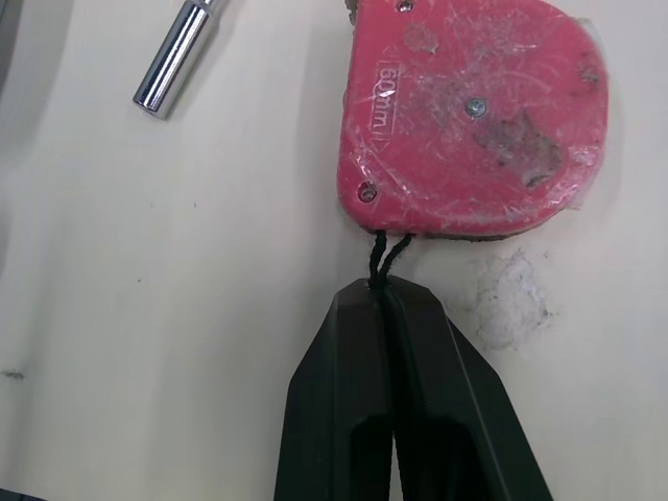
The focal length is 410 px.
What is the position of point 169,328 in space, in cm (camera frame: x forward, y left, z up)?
(11.9, 4.9, -2.2)

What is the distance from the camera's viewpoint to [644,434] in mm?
98

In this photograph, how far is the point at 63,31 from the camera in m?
0.143

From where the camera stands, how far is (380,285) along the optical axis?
0.093 m

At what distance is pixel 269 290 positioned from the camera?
116mm

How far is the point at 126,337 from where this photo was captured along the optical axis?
4.74 inches

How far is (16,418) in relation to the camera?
12.1 cm

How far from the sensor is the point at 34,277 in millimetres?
128

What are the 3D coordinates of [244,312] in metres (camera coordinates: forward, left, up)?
(0.116, 0.026, -0.017)

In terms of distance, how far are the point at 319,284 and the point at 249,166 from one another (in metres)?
0.042

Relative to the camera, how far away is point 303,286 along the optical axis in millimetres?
114

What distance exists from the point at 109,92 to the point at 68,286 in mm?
66

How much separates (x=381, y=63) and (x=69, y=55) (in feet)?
0.386

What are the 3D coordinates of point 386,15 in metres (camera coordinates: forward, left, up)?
(0.093, -0.012, 0.054)

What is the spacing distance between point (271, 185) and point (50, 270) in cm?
7.6

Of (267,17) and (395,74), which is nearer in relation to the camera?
(395,74)

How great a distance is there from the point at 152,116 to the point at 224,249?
0.172ft

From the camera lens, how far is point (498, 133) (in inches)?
3.53

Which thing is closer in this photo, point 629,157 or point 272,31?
point 629,157

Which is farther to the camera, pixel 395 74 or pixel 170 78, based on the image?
pixel 170 78
